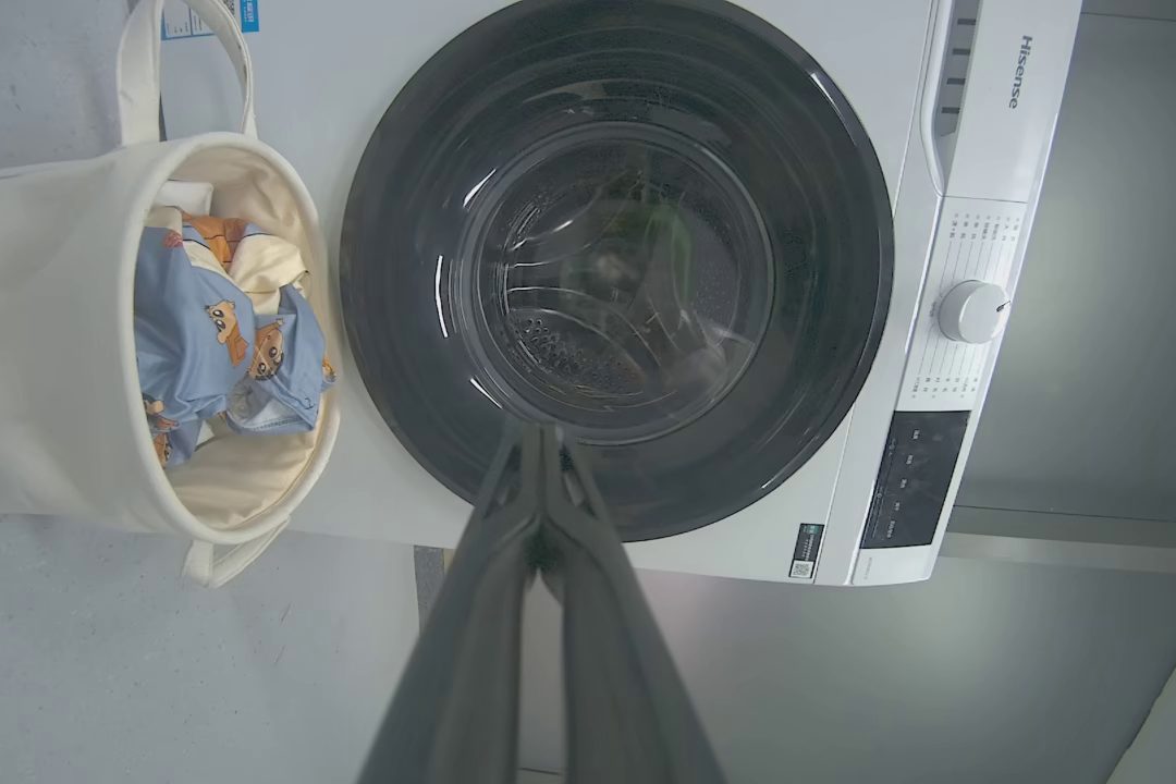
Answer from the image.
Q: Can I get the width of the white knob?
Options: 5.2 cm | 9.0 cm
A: 5.2 cm
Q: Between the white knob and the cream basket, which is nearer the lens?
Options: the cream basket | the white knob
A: the cream basket
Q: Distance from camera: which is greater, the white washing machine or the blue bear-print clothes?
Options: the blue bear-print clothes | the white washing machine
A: the white washing machine
